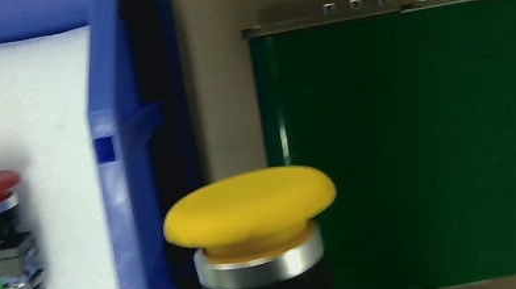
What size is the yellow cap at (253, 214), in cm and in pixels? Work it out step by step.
Actual span: about 4.3 cm
Opposite edges: (166, 234), (333, 197)
Span in pixels = sqrt((333 - 166)^2 + (234 - 197)^2) = 171 px
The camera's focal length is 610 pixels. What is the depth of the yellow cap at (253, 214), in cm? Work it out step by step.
Depth = focal length * actual span / span in pixels = 610 * 4.3 / 171 = 15.3 cm
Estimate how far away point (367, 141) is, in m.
0.323
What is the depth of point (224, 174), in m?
0.392
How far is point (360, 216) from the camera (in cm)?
32.8
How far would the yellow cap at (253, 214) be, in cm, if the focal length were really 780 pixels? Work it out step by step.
Depth = focal length * actual span / span in pixels = 780 * 4.3 / 171 = 19.6 cm
